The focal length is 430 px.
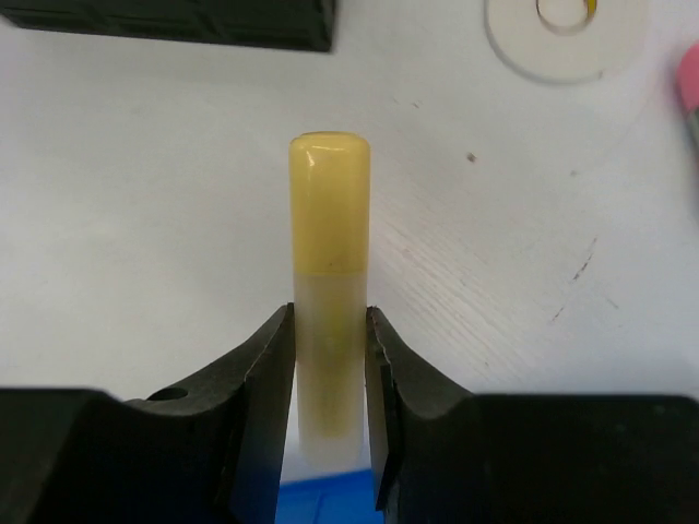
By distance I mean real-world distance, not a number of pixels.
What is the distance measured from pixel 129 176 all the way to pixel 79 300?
0.108m

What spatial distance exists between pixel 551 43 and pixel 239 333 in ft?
1.084

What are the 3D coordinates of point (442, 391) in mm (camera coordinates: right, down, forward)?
(17, 22, 76)

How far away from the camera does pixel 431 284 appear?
328 mm

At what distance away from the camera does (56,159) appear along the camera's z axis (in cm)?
34.7

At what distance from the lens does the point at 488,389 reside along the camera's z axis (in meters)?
0.322

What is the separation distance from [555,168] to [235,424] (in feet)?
1.092

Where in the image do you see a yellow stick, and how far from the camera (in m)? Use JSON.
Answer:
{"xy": [329, 207], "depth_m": 0.127}

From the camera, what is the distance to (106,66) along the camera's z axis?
0.348 m

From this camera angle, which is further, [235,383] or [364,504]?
[364,504]

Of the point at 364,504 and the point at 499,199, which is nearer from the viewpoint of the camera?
the point at 364,504

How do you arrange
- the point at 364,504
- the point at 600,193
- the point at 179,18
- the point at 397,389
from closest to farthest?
the point at 397,389
the point at 364,504
the point at 179,18
the point at 600,193

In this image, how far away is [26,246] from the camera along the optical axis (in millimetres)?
344

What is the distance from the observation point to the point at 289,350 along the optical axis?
4.59 inches

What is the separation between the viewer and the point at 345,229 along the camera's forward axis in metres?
0.130

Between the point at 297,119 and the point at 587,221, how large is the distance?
238 millimetres

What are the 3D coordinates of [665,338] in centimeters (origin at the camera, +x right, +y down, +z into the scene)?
(23.8, 5.3, 31.8)

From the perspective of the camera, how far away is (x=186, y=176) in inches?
13.42
